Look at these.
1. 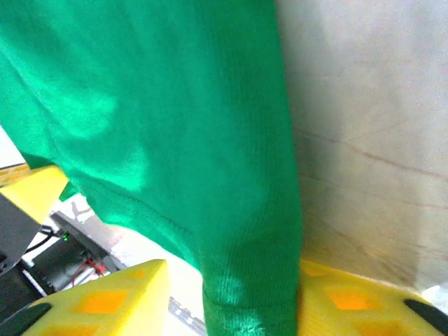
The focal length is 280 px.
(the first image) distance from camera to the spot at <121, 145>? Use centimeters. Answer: 10.4 cm
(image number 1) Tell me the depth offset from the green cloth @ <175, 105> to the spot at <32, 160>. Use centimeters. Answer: 12.2 cm
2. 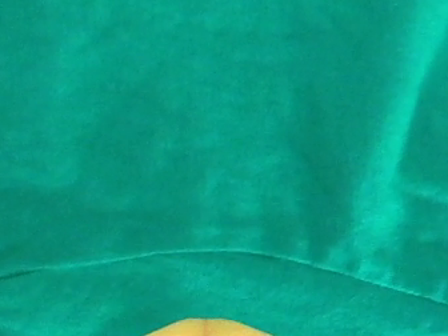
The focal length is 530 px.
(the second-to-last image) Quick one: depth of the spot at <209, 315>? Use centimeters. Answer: 8.5 cm
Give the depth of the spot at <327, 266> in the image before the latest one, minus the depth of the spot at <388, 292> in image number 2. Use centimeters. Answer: -8.0 cm
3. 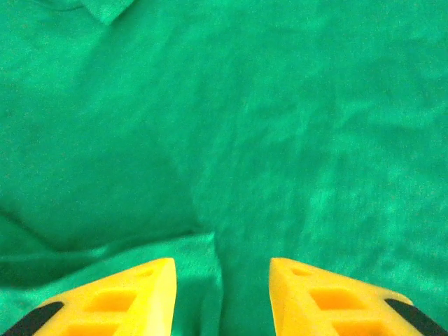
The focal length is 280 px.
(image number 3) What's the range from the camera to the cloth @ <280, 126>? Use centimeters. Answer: 14.8 cm
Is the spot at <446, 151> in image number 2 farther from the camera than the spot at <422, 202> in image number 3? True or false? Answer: true
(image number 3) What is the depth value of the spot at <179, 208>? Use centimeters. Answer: 15.4 cm
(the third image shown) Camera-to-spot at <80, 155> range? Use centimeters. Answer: 16.0 cm
